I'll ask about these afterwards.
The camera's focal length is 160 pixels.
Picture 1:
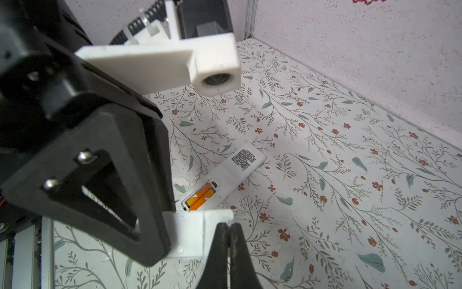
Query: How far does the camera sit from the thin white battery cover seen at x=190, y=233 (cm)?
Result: roughly 9.9 centimetres
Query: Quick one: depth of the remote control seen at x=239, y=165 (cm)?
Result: roughly 29.1 centimetres
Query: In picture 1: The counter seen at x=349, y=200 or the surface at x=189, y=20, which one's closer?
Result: the surface at x=189, y=20
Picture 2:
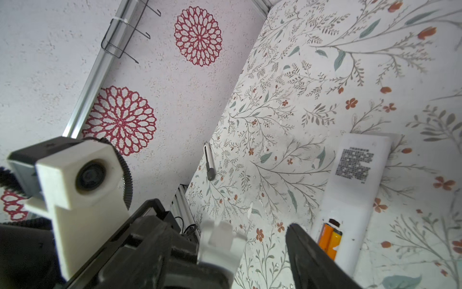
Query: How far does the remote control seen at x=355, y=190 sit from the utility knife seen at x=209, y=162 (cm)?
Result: roughly 37.8 centimetres
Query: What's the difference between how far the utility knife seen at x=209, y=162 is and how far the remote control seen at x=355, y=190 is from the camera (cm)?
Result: roughly 31.5 centimetres
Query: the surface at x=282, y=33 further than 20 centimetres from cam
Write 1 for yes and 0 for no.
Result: 1
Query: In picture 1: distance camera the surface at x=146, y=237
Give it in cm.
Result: roughly 8.7 centimetres
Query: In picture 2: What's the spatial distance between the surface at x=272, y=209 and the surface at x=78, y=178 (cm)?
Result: roughly 27.0 centimetres
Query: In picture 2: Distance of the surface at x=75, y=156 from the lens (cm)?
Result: roughly 9.4 centimetres
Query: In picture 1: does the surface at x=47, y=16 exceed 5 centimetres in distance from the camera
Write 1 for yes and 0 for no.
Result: 1
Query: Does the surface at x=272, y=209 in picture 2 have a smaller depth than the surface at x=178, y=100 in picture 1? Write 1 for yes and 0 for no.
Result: 1
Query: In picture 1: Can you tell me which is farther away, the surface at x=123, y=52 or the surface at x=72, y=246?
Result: the surface at x=72, y=246
